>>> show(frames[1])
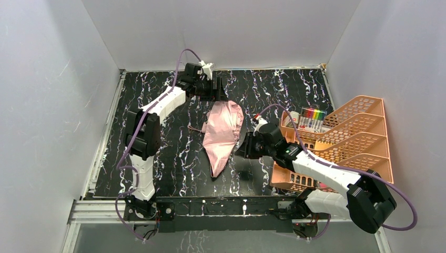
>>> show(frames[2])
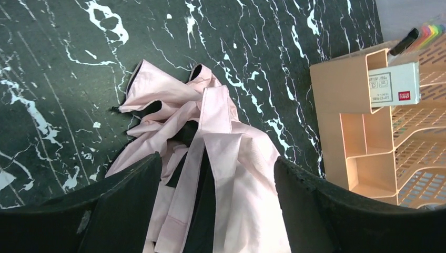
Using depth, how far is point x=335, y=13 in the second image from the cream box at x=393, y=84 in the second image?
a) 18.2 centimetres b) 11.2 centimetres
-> a
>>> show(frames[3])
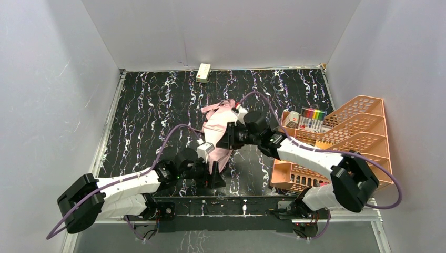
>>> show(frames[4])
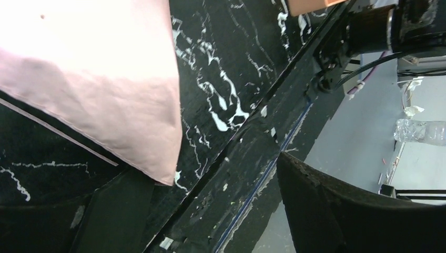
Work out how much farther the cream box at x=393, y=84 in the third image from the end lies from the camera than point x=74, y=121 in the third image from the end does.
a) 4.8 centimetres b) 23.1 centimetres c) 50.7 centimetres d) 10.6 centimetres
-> d
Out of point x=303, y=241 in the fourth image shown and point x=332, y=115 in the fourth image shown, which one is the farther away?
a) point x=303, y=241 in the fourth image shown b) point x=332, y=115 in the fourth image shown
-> b
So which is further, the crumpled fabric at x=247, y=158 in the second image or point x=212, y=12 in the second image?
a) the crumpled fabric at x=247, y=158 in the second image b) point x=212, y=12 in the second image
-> b
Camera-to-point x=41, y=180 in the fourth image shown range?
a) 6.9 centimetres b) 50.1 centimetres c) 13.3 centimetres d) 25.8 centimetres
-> c
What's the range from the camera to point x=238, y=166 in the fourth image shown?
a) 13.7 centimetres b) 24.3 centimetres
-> b
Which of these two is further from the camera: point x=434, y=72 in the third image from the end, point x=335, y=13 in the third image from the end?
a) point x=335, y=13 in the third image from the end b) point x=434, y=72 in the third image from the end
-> b
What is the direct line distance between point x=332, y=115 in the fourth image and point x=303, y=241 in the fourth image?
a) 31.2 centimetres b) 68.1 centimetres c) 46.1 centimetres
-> a
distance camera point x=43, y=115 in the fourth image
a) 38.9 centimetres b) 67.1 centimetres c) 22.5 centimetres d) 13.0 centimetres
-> d
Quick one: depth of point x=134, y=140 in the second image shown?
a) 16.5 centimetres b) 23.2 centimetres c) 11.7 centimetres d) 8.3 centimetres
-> b
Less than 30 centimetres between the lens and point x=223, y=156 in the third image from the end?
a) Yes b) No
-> a
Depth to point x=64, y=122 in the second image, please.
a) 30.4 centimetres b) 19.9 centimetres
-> b
